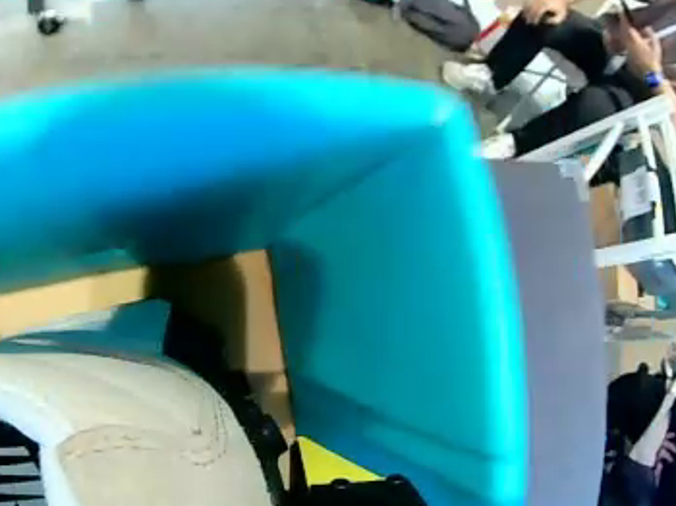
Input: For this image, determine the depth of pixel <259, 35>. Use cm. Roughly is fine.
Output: 113 cm
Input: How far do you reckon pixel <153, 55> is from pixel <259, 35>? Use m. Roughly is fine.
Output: 0.34 m
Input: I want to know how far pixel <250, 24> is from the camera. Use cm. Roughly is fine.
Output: 113 cm
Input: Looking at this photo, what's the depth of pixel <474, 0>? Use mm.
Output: 1544 mm
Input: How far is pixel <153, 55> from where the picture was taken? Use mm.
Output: 977 mm
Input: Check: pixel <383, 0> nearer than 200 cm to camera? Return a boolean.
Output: true
